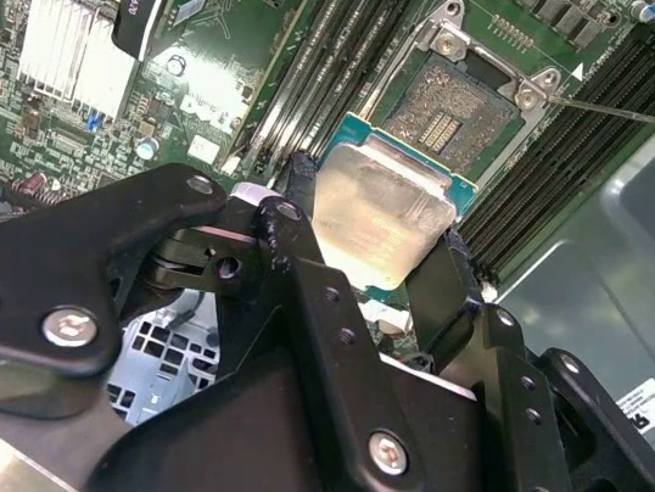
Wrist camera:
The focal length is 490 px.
[request] i need the depth for the cpu at (380, 206)
Give it in centimeters.
[reply] ~14.0 cm
[request] How far does the cpu at (380, 206) sit from point (538, 270) in centimeters?
[reply] ~16.4 cm
[request] Camera-to-point (407, 245) range in centimeters?
[reply] ~14.7 cm
[request] From where the camera stands, is point (538, 270) or point (311, 311) closer?
[reply] point (311, 311)
[request] How far away does point (367, 12) sit from the point where this was shot in centimeters?
[reply] ~20.2 cm
[request] Tell me the distance between the camera and point (378, 177). Give it in centimeters.
[reply] ~13.5 cm
[request] how far between point (261, 40) and point (407, 245)
Give it in centimeters.
[reply] ~12.3 cm
